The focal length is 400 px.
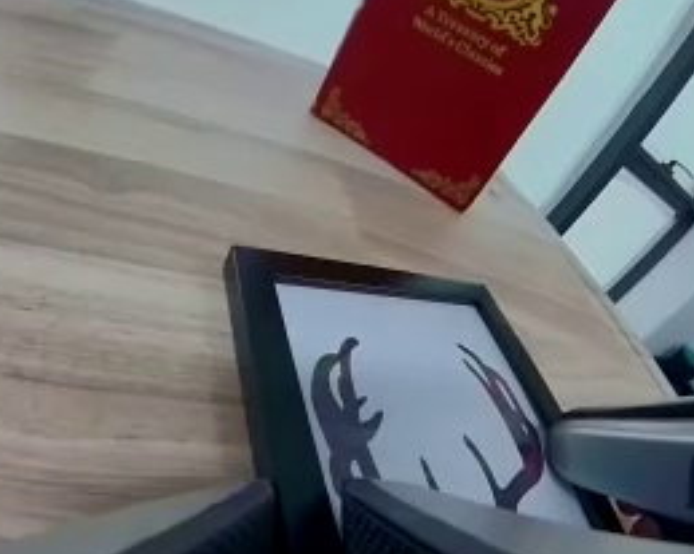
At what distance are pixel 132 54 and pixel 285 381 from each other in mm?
324

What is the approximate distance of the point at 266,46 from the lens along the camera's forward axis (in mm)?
504

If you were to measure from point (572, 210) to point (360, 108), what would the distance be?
4.433ft

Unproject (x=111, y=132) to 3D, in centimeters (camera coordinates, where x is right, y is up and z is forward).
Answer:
(-13.0, 8.2, 19.6)

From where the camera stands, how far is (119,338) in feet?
0.385

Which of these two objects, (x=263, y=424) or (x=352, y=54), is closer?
(x=263, y=424)

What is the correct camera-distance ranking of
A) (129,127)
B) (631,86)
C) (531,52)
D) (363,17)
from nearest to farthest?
(129,127)
(531,52)
(363,17)
(631,86)

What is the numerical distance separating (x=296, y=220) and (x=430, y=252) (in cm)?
9.6

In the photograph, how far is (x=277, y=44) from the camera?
868mm

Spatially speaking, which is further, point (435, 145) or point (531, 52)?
point (435, 145)

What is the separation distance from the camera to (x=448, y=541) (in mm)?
74

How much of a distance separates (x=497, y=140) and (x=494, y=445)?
0.247 m

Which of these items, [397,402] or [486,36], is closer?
[397,402]

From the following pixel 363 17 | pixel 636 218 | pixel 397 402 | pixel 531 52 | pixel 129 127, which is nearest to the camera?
pixel 397 402

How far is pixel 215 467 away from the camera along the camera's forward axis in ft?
0.345

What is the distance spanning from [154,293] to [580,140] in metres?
1.537

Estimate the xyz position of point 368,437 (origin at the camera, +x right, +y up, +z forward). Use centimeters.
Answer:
(0.8, -5.4, 13.1)

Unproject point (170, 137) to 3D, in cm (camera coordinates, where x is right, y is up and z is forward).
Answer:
(-10.4, 8.4, 22.0)

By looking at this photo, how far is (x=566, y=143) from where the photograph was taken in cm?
129.1

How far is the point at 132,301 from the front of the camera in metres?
0.130

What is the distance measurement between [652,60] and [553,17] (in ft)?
4.424

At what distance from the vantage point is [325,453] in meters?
0.122

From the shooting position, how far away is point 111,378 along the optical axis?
0.352 ft
